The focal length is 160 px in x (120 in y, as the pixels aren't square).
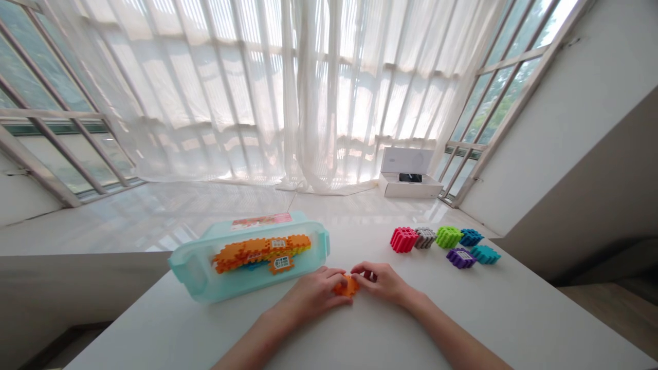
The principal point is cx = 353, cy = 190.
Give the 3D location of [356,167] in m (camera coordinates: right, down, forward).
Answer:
(0.017, -0.205, 1.094)

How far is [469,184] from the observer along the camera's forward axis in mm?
861

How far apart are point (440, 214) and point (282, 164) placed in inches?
42.35

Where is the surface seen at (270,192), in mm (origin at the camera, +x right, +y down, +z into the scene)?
(-555, 21, 1073)

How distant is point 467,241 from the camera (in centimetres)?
52.9

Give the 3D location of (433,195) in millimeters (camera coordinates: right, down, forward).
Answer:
(520, 49, 1048)

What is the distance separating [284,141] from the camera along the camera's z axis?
896 mm

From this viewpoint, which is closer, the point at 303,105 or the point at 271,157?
the point at 303,105

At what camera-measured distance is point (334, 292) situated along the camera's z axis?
0.35 meters

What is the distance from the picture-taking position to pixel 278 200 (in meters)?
1.10

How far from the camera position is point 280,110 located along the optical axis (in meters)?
0.81

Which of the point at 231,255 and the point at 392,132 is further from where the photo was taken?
the point at 392,132

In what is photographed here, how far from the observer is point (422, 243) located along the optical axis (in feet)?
1.59

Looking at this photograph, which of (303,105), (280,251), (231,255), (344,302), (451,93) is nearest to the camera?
(344,302)

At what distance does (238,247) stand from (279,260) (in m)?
0.10

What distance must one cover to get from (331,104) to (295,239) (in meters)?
0.80

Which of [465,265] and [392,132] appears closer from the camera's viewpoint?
[465,265]

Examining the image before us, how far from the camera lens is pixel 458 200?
913mm

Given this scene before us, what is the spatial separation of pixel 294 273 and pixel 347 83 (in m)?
1.03

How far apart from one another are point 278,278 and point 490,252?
573 millimetres

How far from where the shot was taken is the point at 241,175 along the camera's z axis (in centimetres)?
103.6

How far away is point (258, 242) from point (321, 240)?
0.17 m

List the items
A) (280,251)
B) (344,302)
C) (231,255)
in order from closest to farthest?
(344,302) < (231,255) < (280,251)
